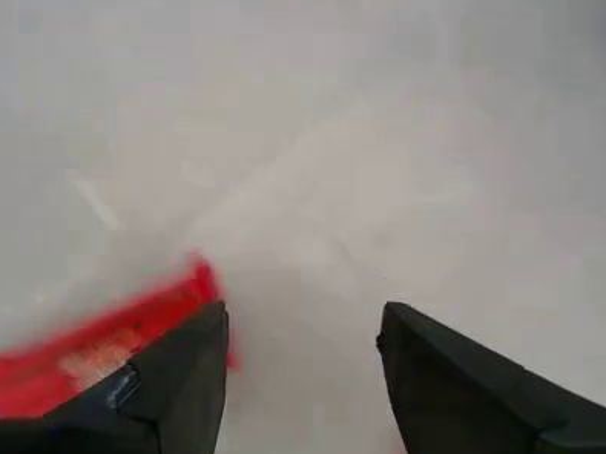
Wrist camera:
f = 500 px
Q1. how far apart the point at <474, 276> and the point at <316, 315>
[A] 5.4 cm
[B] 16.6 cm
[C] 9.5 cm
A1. [A]

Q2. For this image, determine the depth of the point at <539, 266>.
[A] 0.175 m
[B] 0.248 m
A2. [A]

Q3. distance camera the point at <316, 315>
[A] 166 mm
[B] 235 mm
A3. [A]

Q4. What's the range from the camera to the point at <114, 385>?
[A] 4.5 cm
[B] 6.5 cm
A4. [B]

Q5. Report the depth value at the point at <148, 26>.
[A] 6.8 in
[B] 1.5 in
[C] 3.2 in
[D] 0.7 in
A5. [A]

